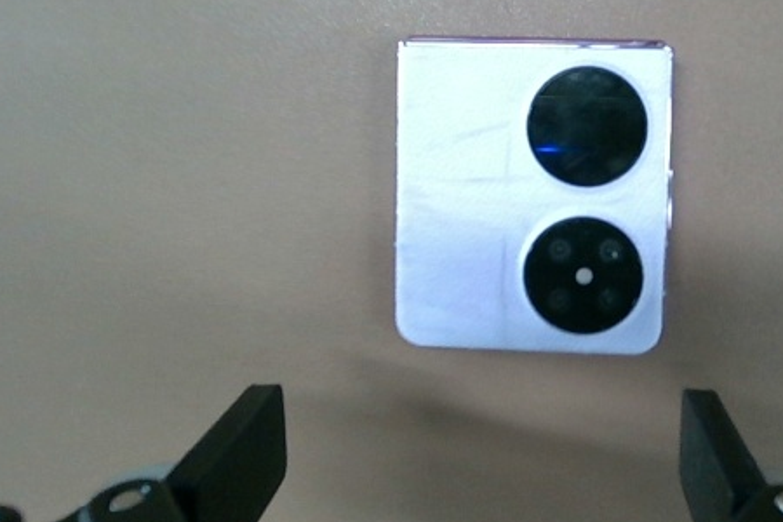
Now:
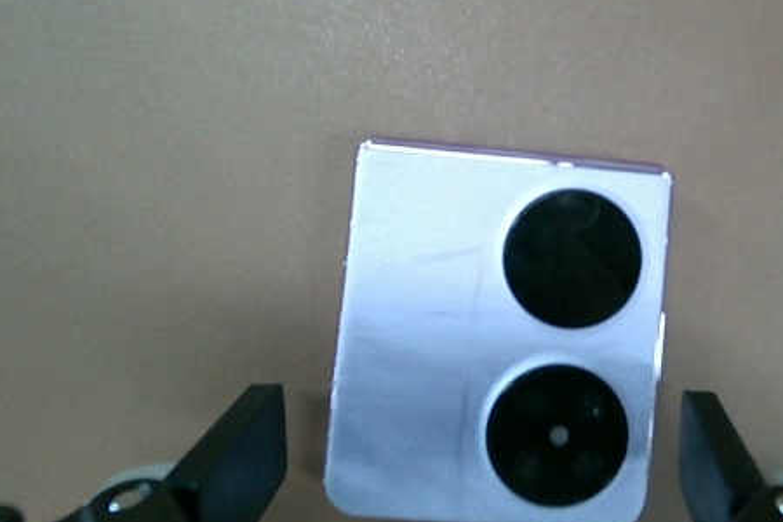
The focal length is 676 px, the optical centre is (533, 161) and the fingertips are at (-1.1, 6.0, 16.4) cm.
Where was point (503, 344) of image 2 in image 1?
[532, 203]
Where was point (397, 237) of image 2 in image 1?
[437, 119]
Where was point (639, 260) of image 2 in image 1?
[645, 124]
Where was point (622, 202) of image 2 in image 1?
[627, 75]
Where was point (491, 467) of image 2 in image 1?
[529, 303]
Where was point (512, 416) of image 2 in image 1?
[544, 262]
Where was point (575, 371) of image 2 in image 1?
[594, 222]
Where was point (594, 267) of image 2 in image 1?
[606, 133]
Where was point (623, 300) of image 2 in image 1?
[633, 159]
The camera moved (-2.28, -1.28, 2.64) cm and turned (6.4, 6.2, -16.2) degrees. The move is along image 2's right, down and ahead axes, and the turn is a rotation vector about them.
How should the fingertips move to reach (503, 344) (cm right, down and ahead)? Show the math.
Same point in image 1: (532, 203)
Lens distortion: small
Without the rotation = (532, 203) rotated by (-6.4, -6.2, 16.2) degrees = (436, 267)
Disparity in y = 267 - 344 = -77 px
Pixels from centre = 267 - 161 = 106 px
Depth = (focal length * move down - pixels from centre * move ahead) / disparity = (676 * (-1.28) - 106 * 2.64) / (-77) = (-865.28 - 279.84) / (-77) = -1145.12 / (-77) = 14.9 cm
Right of the camera = (x - centre x) * depth / focal length = (503 - 533) * 14.9 / 676 = -0.7 cm
Down from the camera = (y - centre y) * depth / focal length = (344 - 161) * 14.9 / 676 = 4.0 cm
From the fingertips = (right, down, depth) - fingertips = (-0.7, 4.0, 14.9) - (-1.1, 6.0, 16.4) = (0.4, -2.0, -1.5) cm
If I closed now, would that point be between the fingertips? no
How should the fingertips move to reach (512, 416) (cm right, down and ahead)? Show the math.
Same point in image 1: (544, 262)
Lens distortion: small
Without the rotation = (544, 262) rotated by (-6.4, -6.2, 16.2) degrees = (431, 329)
Disparity in y = 329 - 416 = -87 px
Pixels from centre = 329 - 161 = 168 px
Depth = (focal length * move down - pixels from centre * move ahead) / disparity = (676 * (-1.28) - 168 * 2.64) / (-87) = (-865.28 - 443.52) / (-87) = -1308.8 / (-87) = 15.0 cm
Right of the camera = (x - centre x) * depth / focal length = (512 - 533) * 15.0 / 676 = -0.5 cm
Down from the camera = (y - centre y) * depth / focal length = (416 - 161) * 15.0 / 676 = 5.7 cm
From the fingertips = (right, down, depth) - fingertips = (-0.5, 5.7, 15.0) - (-1.1, 6.0, 16.4) = (0.6, -0.3, -1.4) cm
If I closed now, would that point be between the fingertips? yes
